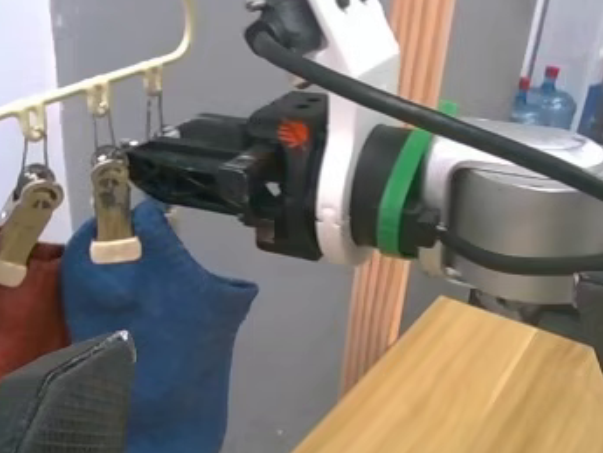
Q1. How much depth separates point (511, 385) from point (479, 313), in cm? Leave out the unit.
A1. 8.0

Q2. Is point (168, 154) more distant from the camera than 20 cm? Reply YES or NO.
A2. YES.

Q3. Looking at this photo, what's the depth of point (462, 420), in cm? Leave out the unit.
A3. 49.7

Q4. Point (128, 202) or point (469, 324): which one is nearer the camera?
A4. point (128, 202)

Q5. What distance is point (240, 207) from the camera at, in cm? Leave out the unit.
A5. 26.7

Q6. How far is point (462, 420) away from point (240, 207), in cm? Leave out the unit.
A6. 30.9

